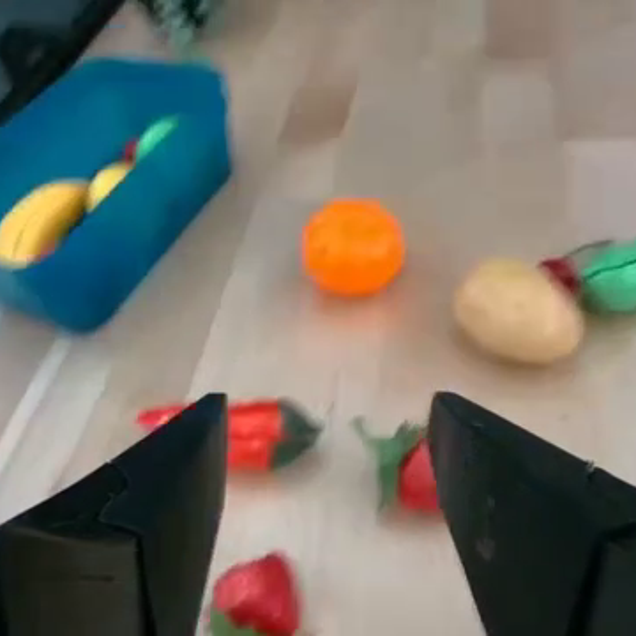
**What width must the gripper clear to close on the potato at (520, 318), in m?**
0.055

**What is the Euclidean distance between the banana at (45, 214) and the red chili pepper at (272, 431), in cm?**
22.2

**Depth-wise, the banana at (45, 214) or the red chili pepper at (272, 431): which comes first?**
red chili pepper

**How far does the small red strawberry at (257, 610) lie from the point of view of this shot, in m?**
0.193

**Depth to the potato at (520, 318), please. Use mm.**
245

